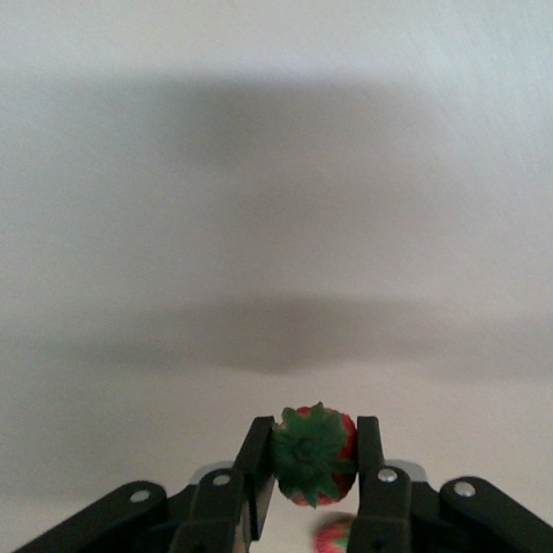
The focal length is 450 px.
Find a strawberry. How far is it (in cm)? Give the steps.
Pixel: (311, 453)
Endpoints: (313, 406), (313, 506)
Apparent size = 506 − 406 = 100 px
Real size ≈ 2.9 cm
Depth = focal length × real size / apparent size = 450 × 2.9 / 100 = 13.1 cm
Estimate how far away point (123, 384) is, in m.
0.251
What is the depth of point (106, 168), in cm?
20.4
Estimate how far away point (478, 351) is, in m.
0.230
